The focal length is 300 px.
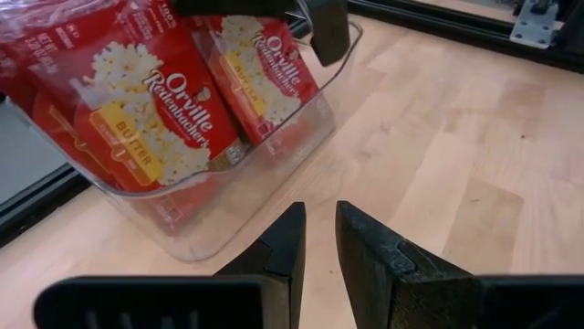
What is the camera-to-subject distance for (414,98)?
0.376 metres

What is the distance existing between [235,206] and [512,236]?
0.783ft

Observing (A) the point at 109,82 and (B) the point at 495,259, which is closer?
(A) the point at 109,82

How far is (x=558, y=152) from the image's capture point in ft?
1.024

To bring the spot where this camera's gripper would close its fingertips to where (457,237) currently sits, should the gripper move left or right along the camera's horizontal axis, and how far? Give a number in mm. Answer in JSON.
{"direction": "right", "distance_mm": 127}

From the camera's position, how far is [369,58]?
44.0 centimetres

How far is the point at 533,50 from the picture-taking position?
42.7 centimetres

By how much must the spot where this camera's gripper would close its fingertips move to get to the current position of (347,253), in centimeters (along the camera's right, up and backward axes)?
(0.6, -0.7, 2.1)

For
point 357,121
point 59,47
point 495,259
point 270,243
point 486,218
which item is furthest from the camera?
point 357,121

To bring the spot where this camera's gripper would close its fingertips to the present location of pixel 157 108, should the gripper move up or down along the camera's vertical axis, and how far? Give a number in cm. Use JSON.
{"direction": "up", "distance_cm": 6.3}

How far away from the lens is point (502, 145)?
31.9cm

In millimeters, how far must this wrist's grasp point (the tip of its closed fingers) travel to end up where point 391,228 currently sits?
164

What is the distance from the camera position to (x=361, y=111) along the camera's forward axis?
1.173ft

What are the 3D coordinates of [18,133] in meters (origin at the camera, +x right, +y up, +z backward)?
(-0.303, 0.037, -0.321)

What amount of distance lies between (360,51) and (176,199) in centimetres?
35.9

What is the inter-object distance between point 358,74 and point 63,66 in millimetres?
335

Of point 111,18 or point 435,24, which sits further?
point 435,24

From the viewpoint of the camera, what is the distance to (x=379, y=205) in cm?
26.8

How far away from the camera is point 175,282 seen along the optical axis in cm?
3.5

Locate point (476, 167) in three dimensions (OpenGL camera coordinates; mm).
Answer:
(185, 0, -298)

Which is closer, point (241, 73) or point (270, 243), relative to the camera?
point (270, 243)

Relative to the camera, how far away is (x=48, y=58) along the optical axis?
0.169m

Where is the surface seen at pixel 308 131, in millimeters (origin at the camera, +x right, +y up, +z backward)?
(16, 40, -327)

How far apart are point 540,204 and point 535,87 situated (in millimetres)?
211

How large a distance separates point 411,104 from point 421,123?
36 millimetres

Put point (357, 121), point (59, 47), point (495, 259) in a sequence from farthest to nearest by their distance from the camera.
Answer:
1. point (357, 121)
2. point (495, 259)
3. point (59, 47)

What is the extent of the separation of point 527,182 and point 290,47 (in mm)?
269
